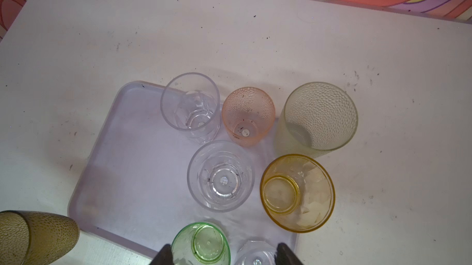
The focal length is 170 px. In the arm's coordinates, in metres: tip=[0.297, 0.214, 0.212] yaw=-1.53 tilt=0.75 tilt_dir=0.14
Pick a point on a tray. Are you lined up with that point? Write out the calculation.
Tray: at (132, 202)
Spot straight below the gripper: (231, 222)
Offset right in the image ≈ -0.171 m
Offset up in the image ≈ 0.030 m
Image right, in the arm's axes = (cos(yaw), sin(yaw)) = (cos(-1.53), sin(-1.53)) = (0.041, -0.999)
Image up, in the arm's axes = (-sin(yaw), cos(yaw)) = (0.999, 0.041)
Move = offset right · image right + offset up · image up = -0.171 · (0.041, -0.999) + 0.030 · (0.999, 0.041) = (0.023, 0.172) m
Target = tip + move = (0.297, 0.214) + (0.023, 0.172) = (0.320, 0.386) m
Length of the move = √(0.023² + 0.172²) = 0.174 m
Lined up (within 0.02 m)? 0.174 ≥ 0.02, so no
